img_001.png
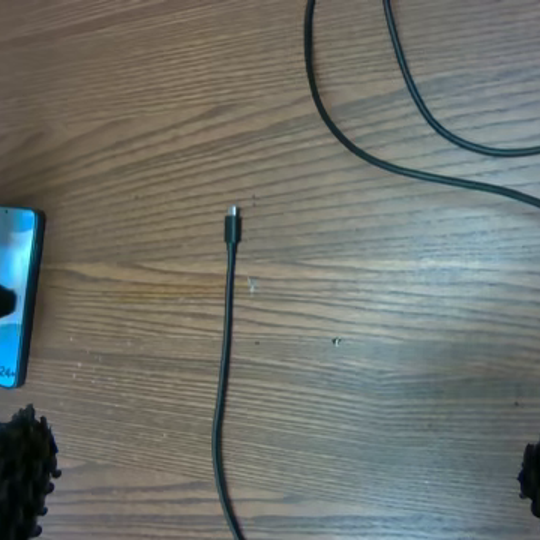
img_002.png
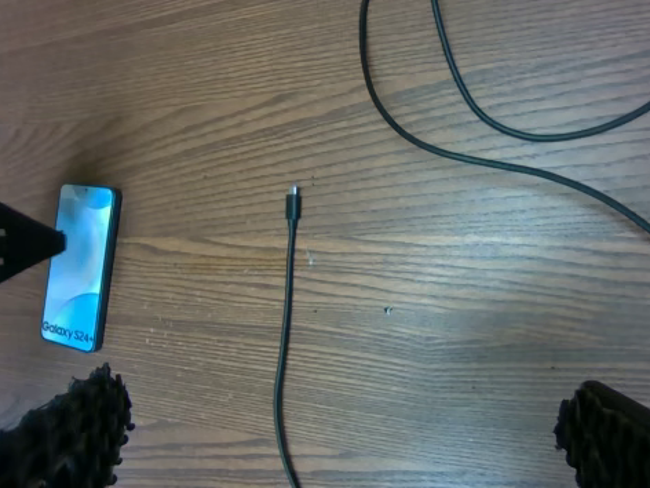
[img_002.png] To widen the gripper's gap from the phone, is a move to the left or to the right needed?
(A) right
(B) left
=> (A) right
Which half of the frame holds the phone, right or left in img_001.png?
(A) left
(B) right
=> (A) left
